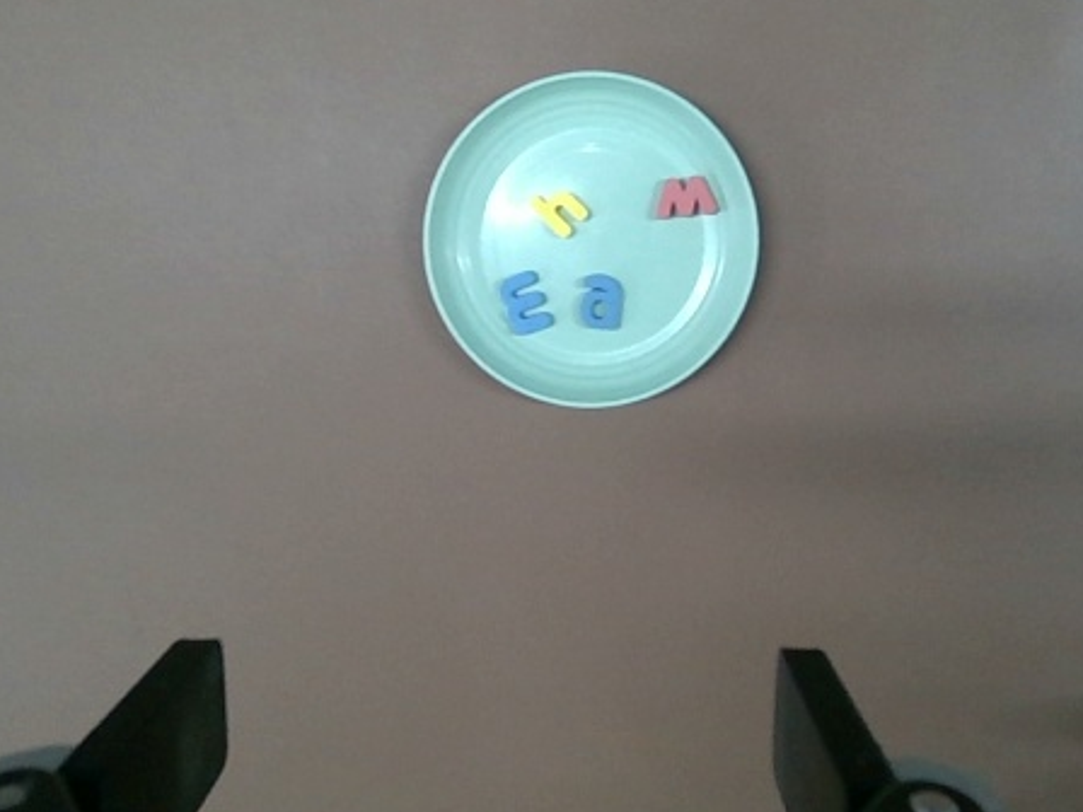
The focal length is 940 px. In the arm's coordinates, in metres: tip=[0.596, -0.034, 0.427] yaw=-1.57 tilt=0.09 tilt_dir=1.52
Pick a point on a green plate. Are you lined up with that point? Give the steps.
Green plate: pixel (615, 368)
Spot straight below the gripper: (607, 385)
Gap right in the image ≈ 0.005 m
Gap up in the image ≈ 0.009 m
Image right, in the arm's axes = (cos(yaw), sin(yaw)) = (cos(-1.57), sin(-1.57)) = (0.001, -1.000)
Image up, in the arm's axes = (-sin(yaw), cos(yaw)) = (1.000, 0.001)
Move = gap right * image right + gap up * image up = 0.005 * (0.001, -1.000) + 0.009 * (1.000, 0.001) = (0.009, -0.005) m
Target = tip + move = (0.596, -0.034) + (0.009, -0.005) = (0.605, -0.039) m
Distance to move = sqrt(0.009^2 + (-0.005)^2) = 0.010 m
Lined up (within 0.02 m)? 0.010 < 0.02, so yes
